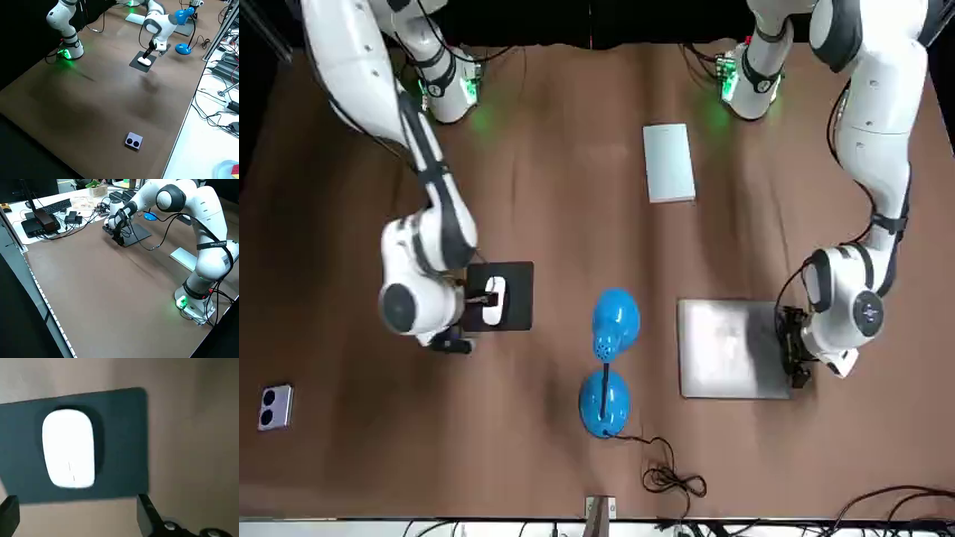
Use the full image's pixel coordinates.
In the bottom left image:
<question>Say how far the tool tip is from the mouse at (69, 446).
A. 42 mm
B. 90 mm
C. 20 mm
D. 190 mm</question>
<answer>B. 90 mm</answer>
